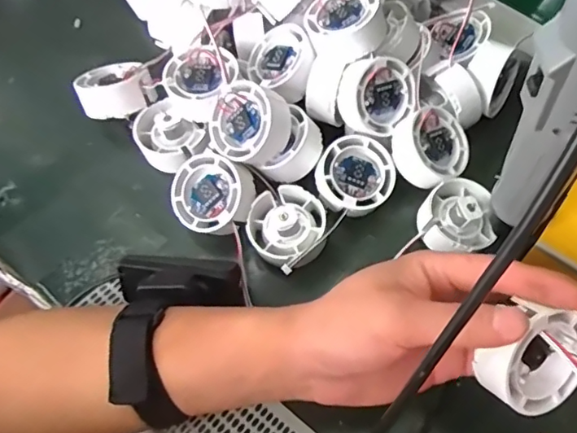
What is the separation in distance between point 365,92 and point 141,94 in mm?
174

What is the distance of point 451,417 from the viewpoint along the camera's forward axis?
1.035ft

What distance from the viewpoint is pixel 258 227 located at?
14.96 inches

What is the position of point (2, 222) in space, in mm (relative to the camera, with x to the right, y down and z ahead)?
(-205, 6, 417)

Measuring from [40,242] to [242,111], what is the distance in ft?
0.582

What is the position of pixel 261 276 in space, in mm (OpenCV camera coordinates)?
(-17, 43, 380)

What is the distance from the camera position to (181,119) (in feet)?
1.343

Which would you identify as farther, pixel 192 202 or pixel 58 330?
pixel 192 202

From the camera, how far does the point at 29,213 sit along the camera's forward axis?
0.426 meters

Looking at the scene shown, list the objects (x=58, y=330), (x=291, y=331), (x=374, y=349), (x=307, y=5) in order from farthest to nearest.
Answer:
(x=307, y=5), (x=58, y=330), (x=291, y=331), (x=374, y=349)

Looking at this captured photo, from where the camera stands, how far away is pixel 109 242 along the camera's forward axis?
1.312 ft

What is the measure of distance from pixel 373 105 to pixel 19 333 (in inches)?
10.18

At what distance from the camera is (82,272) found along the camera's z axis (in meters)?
0.392

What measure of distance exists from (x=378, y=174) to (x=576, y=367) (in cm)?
18.8

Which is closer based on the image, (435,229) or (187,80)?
(435,229)

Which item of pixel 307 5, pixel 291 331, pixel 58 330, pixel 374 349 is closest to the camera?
pixel 374 349

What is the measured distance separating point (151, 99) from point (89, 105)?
0.147 ft

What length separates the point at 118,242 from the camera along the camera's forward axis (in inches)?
15.75

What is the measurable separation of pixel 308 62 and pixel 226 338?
0.209 metres

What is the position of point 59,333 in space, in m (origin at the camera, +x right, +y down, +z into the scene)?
(-0.123, 0.065, 0.306)

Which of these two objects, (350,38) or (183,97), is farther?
(183,97)

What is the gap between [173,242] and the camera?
0.392 m

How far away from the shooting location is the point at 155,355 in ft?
0.931
